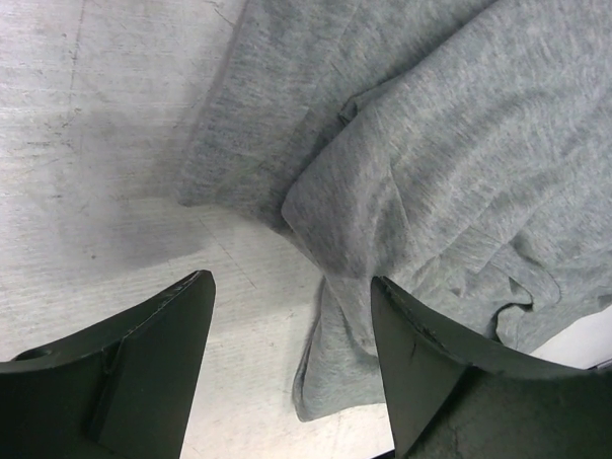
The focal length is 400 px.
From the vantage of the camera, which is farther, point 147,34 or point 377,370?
point 377,370

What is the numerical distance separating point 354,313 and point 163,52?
12.0cm

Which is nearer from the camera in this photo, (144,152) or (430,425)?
(430,425)

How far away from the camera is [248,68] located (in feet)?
0.413

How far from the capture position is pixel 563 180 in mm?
177

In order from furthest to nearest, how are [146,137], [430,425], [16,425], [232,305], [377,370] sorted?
[377,370]
[232,305]
[146,137]
[430,425]
[16,425]

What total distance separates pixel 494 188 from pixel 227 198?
10.9 centimetres

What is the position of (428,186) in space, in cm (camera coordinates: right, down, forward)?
(4.6, -1.6, 15.2)

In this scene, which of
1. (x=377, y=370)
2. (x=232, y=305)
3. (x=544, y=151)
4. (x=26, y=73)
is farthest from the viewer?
(x=377, y=370)

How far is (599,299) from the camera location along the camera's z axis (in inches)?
12.82

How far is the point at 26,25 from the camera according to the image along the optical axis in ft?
0.348

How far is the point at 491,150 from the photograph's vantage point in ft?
0.500

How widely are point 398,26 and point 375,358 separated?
0.168 metres

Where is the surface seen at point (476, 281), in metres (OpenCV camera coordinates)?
(0.093, 0.028, 0.216)

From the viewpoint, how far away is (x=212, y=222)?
159 millimetres

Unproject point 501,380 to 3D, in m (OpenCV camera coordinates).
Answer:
(0.025, 0.019, 0.051)

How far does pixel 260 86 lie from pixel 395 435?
112 mm

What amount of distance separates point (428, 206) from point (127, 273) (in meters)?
0.120

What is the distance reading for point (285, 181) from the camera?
156 millimetres

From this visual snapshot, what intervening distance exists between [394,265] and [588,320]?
0.340 meters

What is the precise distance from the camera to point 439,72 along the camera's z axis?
13.4 cm

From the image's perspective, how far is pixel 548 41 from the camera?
0.138 meters

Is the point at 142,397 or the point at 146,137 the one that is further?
the point at 146,137
